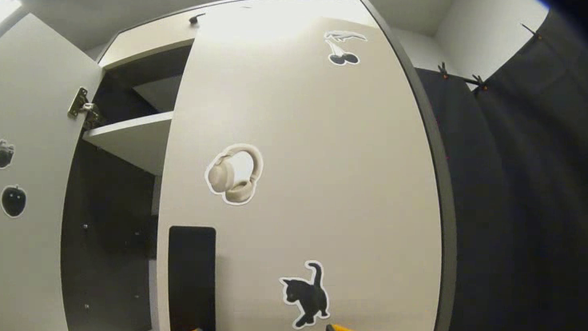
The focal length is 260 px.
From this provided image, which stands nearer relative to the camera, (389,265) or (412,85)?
(389,265)

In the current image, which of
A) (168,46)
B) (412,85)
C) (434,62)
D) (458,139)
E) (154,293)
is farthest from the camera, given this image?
(434,62)

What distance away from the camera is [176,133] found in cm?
24.8

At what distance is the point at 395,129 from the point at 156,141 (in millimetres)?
369

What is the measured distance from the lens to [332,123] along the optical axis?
251mm

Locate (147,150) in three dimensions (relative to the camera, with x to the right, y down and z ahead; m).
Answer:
(-0.274, -0.042, 0.426)

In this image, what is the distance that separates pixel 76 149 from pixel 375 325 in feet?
1.64

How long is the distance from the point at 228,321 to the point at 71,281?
0.31 m

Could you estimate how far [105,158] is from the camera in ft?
1.29

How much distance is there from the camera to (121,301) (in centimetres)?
36.0

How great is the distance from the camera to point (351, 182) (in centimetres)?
22.5

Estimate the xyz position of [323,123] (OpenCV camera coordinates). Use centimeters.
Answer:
(3.0, -4.8, 25.0)

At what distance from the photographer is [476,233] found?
2.043ft

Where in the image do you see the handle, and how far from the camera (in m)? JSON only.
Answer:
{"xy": [192, 299], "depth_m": 0.153}

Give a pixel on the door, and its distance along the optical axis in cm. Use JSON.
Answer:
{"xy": [307, 235], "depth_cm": 20.6}

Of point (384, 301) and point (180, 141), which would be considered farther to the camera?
point (180, 141)

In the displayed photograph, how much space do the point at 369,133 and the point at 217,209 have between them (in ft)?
0.55

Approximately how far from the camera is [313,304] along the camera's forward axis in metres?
0.18

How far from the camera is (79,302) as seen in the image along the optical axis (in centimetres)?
25.0
